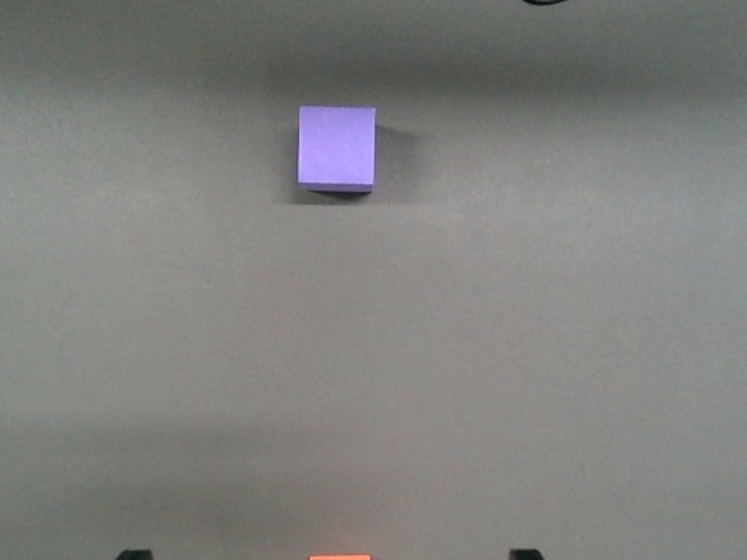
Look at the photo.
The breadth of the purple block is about 5.9 centimetres.
